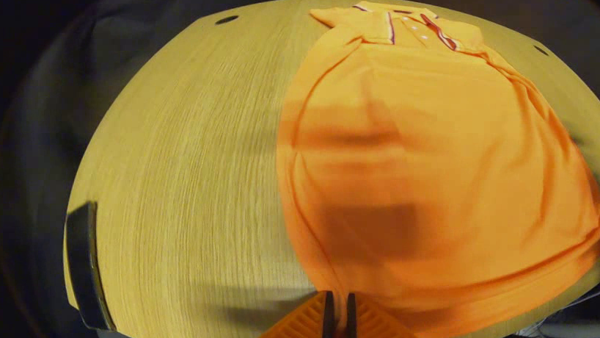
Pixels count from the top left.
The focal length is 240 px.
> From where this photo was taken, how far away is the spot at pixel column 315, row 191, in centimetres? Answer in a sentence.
The range from the camera to the spot at pixel column 315, row 191 is 17.2 centimetres.
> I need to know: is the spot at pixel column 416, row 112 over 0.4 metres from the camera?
No.
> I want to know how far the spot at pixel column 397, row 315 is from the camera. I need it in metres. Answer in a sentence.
Measured from the camera, the spot at pixel column 397, row 315 is 0.118 metres away.
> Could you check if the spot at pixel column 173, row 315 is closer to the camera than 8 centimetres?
No.
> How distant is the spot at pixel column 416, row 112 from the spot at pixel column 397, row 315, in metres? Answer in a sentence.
The spot at pixel column 397, row 315 and the spot at pixel column 416, row 112 are 0.199 metres apart.
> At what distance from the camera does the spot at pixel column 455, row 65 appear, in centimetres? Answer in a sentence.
From the lens, the spot at pixel column 455, row 65 is about 23.7 centimetres away.
